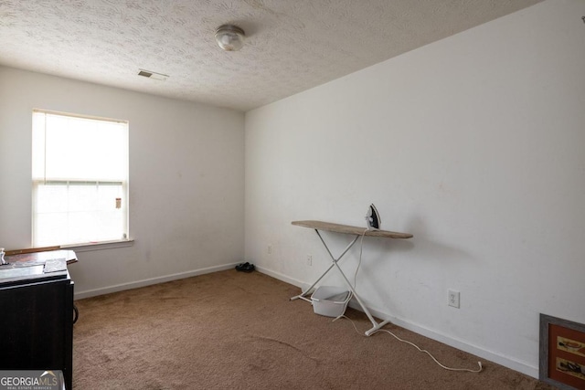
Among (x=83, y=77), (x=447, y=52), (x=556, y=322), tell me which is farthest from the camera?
(x=83, y=77)

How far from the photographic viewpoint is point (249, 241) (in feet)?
14.6

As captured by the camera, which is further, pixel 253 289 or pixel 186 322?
pixel 253 289

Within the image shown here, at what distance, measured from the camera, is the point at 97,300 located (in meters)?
3.16

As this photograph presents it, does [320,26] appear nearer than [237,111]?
Yes

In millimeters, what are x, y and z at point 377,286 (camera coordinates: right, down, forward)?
(798, 854, 2771)

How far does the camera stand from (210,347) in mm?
2248

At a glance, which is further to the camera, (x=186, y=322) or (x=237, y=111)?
(x=237, y=111)

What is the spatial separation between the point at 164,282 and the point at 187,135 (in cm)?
192

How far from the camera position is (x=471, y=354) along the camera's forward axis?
214 cm

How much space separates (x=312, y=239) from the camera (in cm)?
344

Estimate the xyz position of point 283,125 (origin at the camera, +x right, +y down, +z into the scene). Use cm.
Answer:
(-11, -90, 383)

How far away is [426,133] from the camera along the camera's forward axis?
7.97 ft

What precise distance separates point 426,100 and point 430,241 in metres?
1.15

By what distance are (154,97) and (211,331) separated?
2825 millimetres

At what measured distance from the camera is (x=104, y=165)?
341 cm

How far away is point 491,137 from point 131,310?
3.44m

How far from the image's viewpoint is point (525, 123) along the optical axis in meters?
1.92

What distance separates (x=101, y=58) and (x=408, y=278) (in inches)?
130

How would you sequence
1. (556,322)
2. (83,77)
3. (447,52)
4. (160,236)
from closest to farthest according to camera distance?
(556,322)
(447,52)
(83,77)
(160,236)

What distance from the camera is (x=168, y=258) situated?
3.82 meters

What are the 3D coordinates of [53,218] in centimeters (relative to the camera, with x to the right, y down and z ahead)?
(-251, 25, 311)

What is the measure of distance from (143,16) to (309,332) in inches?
104
